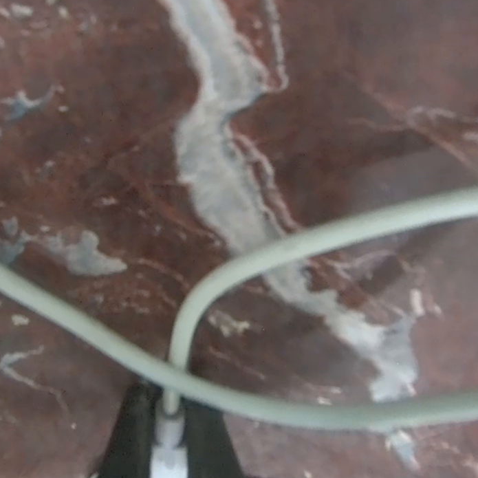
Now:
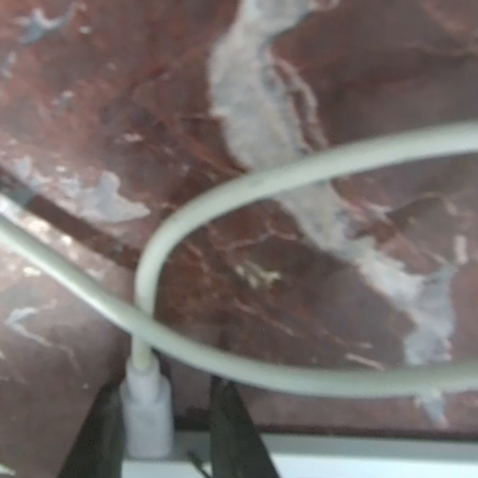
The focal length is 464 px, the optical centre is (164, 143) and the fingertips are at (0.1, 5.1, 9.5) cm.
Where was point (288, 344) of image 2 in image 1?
[262, 388]
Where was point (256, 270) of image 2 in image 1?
[227, 320]
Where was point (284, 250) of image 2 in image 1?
[252, 302]
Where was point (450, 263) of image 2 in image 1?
[408, 314]
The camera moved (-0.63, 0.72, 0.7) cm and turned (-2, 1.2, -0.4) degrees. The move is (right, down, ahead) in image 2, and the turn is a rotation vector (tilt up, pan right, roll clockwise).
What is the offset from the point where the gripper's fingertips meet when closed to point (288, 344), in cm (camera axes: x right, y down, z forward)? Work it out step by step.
In image 1: (262, 388)
Lens distortion: small
Without the rotation = (262, 388) rotated by (2, -1.2, 0.4) degrees = (249, 367)
Parallax in x = 249 - 288 = -39 px
Pixels from centre = 249 - 164 = 85 px
Depth = (focal length × move right - pixels from centre × move ahead) / parallax = (464 × (-0.63) - 85 × 0.7) / (-39) = (-292.32 - 59.5) / (-39) = -351.82 / (-39) = 9.0 cm
Right of the camera ≈ 2.4 cm
Down from the camera ≈ 3.7 cm
Offset = (right, down, depth) - fingertips = (2.4, 3.7, 9.0) - (0.1, 5.1, 9.5) = (2.3, -1.4, -0.5) cm
Would closing now pinch that exact spot? maybe
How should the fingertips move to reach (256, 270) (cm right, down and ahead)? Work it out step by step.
In image 1: (227, 320)
Lens distortion: small
Without the rotation = (227, 320) rotated by (2, -1.2, 0.4) degrees = (215, 302)
Parallax in x = 215 - 256 = -41 px
Pixels from centre = 215 - 164 = 51 px
Depth = (focal length × move right - pixels from centre × move ahead) / parallax = (464 × (-0.63) - 51 × 0.7) / (-41) = (-292.32 - 35.7) / (-41) = -328.02 / (-41) = 8.0 cm
Right of the camera ≈ 1.6 cm
Down from the camera ≈ 2.0 cm
Offset = (right, down, depth) - fingertips = (1.6, 2.0, 8.0) - (0.1, 5.1, 9.5) = (1.5, -3.1, -1.5) cm
Would closing now pinch that exact spot? no
